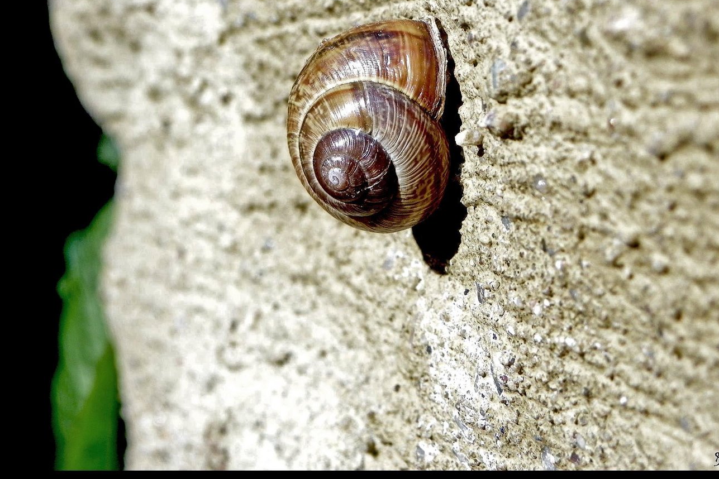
The span of the snail shell at pixel (372,125) from edge to edge is 2 centimetres.
